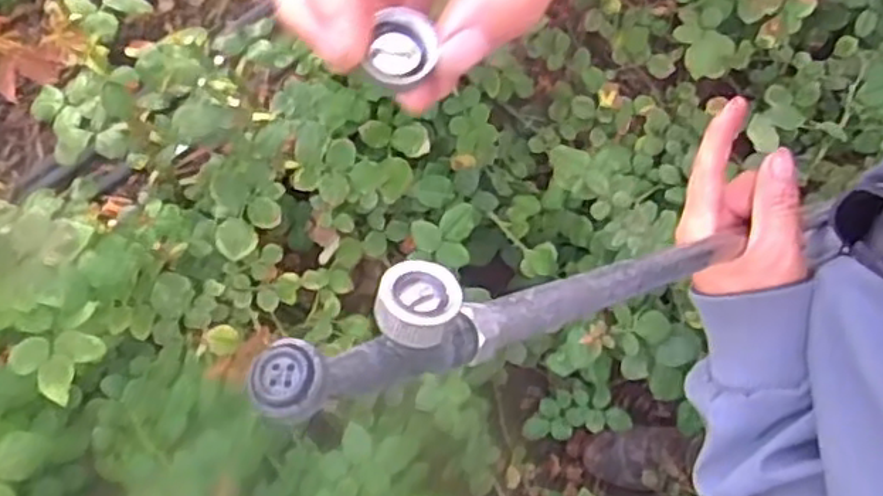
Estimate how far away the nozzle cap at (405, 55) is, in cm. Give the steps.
Edges: (400, 7), (400, 92)
Real size ≈ 2.4 cm
Size in the image = 92 - 7 = 85 px
Focal length ≈ 830 px
Depth = focal length × real size / size in the image = 830 × 2.4 / 85 = 23.4 cm
